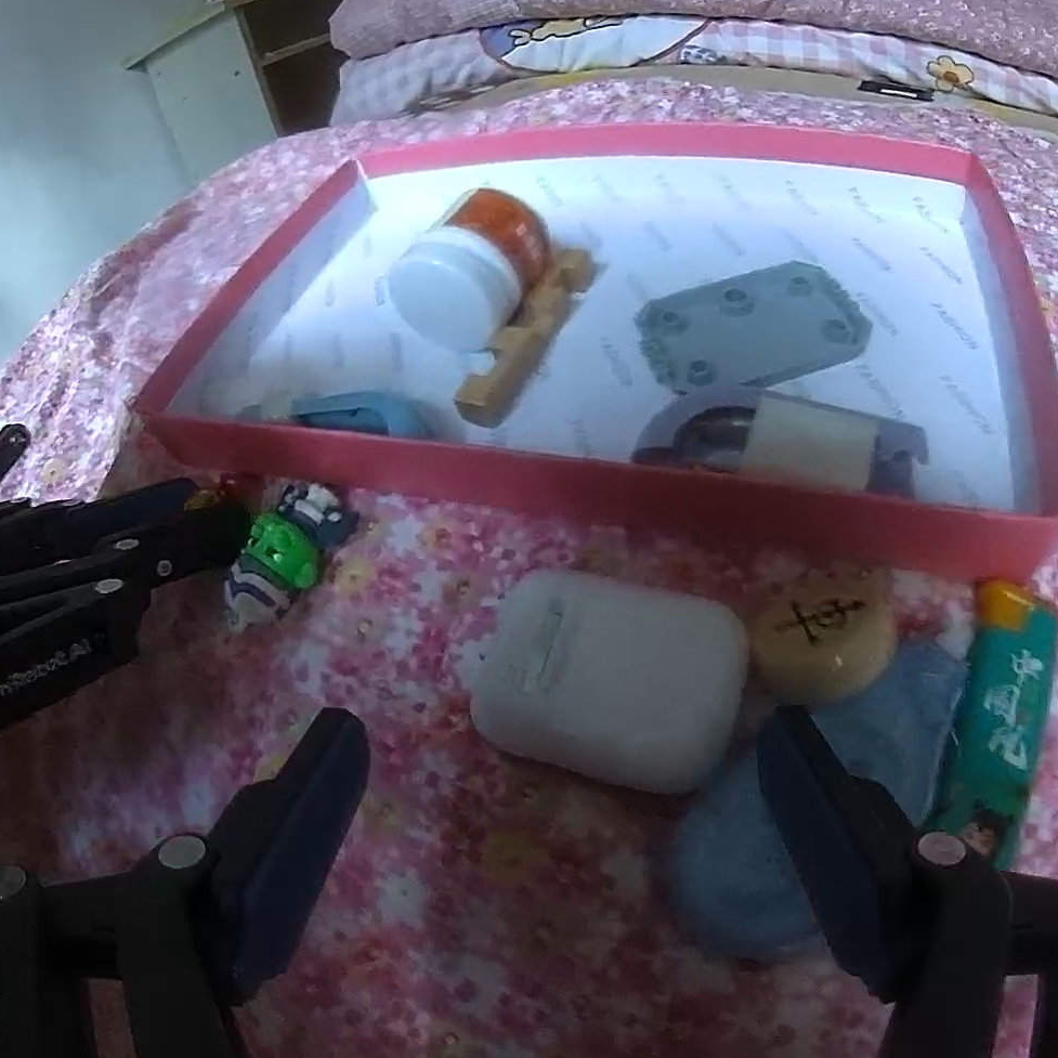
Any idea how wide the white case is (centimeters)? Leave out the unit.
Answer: 5.2
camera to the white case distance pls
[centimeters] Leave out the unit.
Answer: 13.0
